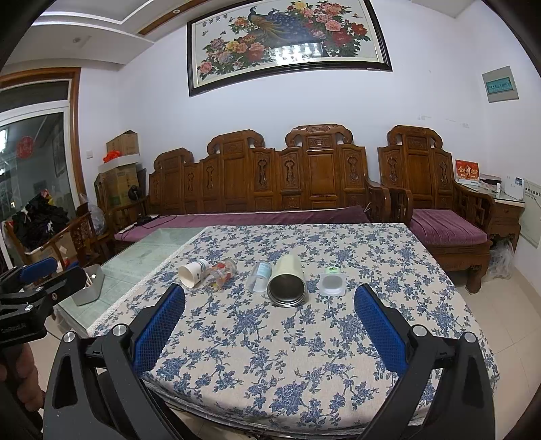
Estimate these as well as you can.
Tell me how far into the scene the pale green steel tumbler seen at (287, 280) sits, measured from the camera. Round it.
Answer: Maybe 0.49 m.
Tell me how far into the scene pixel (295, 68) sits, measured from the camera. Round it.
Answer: Maybe 1.31 m.
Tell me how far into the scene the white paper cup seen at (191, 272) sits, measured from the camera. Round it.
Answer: Maybe 0.55 m.
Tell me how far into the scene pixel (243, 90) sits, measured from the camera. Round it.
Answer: Maybe 1.48 m.
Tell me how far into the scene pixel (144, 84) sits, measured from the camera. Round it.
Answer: Maybe 1.64 m.
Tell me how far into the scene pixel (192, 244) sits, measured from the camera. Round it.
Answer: Maybe 0.87 m.
